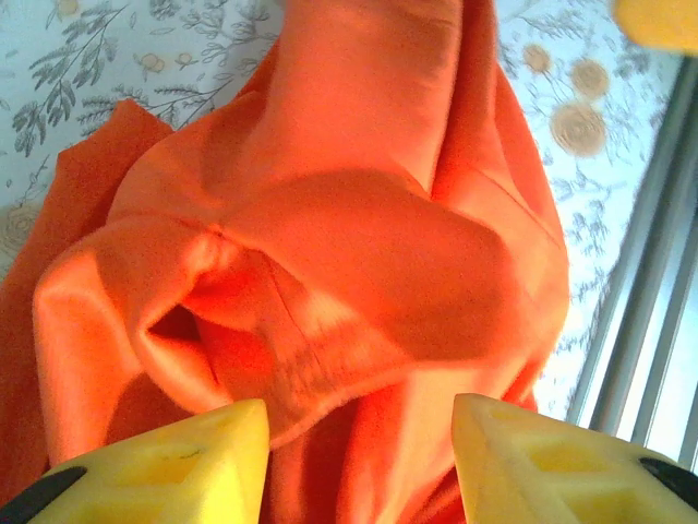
### how far apart the surface at (461, 28) and the surface at (392, 109)
Use centimeters.
approximately 9.5 centimetres

### Where along the depth axis is the surface at (81, 383), counting from the camera? Use centimeters.
approximately 13.8 centimetres

### Tell me: the surface at (141, 118) or the surface at (392, 109), which is nearer the camera?
the surface at (392, 109)

### Say which is nearer to the lens: the surface at (202, 251) or the surface at (68, 81).
the surface at (202, 251)

